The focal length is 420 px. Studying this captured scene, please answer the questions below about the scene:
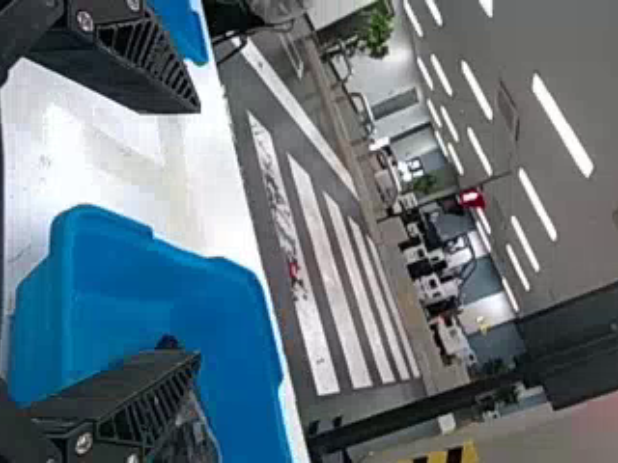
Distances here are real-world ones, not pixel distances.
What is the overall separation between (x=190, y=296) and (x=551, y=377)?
4.682 feet

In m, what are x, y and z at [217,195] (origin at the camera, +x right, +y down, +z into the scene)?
(-0.134, -0.053, 0.639)

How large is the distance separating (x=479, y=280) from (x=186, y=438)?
31.646 ft

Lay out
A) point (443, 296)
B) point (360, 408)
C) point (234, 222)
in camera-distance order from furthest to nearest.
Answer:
point (443, 296) > point (360, 408) > point (234, 222)

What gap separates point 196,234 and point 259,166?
2723 millimetres

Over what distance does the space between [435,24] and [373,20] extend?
101.3 cm

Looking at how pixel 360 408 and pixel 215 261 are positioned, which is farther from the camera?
pixel 360 408

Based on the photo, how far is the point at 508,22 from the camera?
175.07 inches

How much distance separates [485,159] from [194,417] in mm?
7429

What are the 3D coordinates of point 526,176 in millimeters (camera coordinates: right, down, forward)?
(3324, -846, 6086)

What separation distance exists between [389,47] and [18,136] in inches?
296.93

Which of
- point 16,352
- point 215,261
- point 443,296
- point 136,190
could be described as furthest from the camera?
point 443,296

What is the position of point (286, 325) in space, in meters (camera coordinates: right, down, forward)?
(-0.126, 0.563, 2.554)

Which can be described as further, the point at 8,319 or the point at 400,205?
the point at 400,205

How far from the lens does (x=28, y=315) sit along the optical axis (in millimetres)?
274

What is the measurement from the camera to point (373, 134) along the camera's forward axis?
738.6cm

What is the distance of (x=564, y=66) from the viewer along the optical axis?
3622mm

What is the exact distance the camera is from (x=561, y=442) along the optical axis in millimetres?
1878

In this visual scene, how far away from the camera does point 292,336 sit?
8.444ft

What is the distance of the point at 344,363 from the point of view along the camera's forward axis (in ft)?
10.631

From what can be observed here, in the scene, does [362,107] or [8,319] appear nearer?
[8,319]

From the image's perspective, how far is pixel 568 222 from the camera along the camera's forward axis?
5.157 meters

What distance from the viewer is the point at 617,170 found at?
136.29 inches
